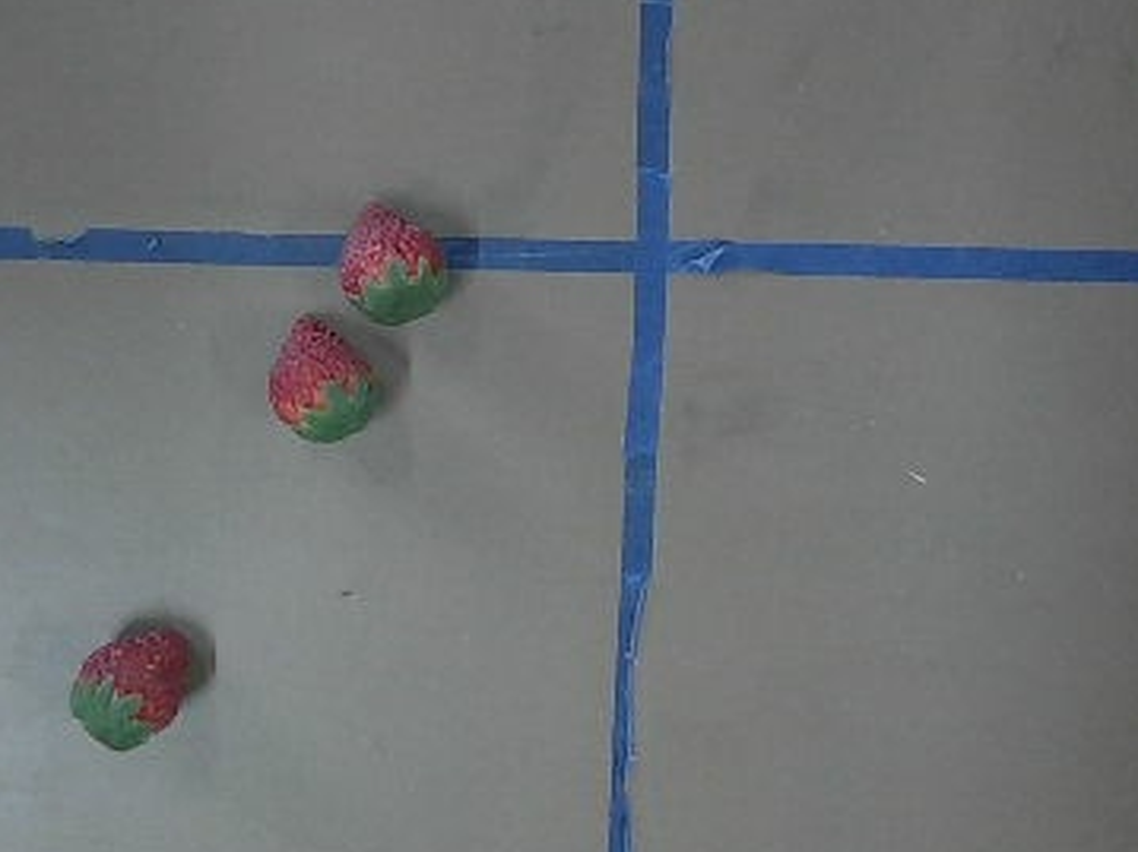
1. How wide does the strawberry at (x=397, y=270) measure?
About 0.032 meters.
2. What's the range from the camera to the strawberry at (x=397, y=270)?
Its depth is about 0.422 meters.
